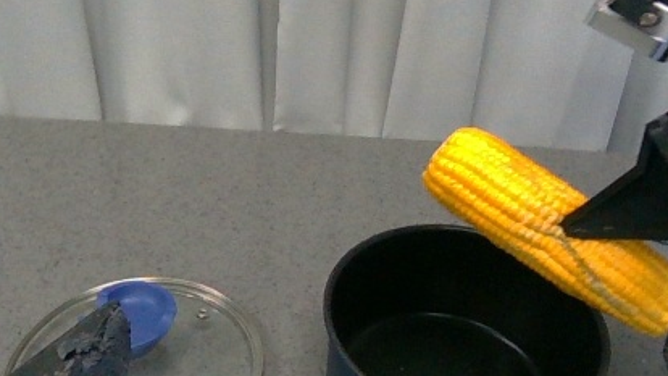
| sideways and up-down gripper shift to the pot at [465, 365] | Right 8cm; down 25cm |
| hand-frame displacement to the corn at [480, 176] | Right 7cm; down 9cm; forward 22cm |
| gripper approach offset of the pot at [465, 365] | 26cm |
